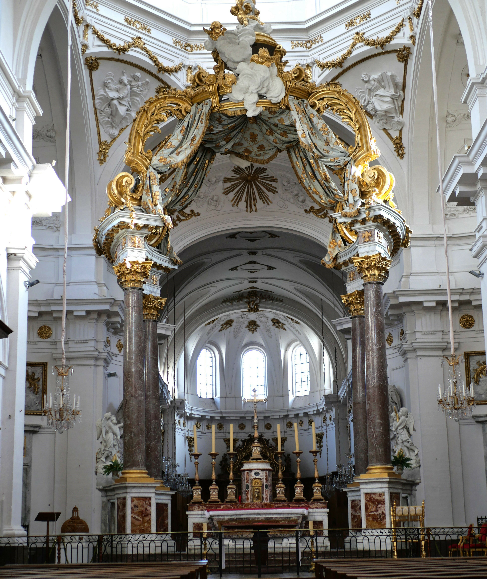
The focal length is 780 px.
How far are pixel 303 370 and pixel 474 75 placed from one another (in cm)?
2188

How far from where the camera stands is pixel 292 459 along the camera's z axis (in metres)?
29.6

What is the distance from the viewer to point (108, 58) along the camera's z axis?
16.0m

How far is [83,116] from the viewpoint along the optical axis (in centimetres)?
1617

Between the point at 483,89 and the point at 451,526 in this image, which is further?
the point at 451,526

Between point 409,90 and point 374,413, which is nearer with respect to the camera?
point 374,413

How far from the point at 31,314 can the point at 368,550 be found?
349 inches

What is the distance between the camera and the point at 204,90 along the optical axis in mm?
12094

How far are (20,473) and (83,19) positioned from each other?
929cm

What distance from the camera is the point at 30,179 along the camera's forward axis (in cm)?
1096

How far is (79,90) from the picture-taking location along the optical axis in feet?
52.1

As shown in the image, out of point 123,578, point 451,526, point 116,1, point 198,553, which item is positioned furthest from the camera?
point 116,1

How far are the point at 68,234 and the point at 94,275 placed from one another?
113 cm

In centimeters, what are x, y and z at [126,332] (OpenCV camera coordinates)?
(-172, 62, 1141)

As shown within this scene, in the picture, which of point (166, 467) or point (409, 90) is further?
point (166, 467)

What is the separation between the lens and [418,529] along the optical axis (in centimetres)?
1048

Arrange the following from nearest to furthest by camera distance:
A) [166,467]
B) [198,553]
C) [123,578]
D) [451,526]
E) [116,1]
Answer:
[123,578], [198,553], [451,526], [116,1], [166,467]

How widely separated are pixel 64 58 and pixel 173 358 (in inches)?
602

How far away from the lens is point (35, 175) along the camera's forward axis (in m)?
11.0

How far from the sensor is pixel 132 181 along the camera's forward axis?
38.7 ft

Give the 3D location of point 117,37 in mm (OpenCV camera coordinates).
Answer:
(-2592, -5167, 15992)

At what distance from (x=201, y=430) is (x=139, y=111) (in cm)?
2038

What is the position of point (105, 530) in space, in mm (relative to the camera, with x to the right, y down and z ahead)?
(-2398, 4199, 13586)
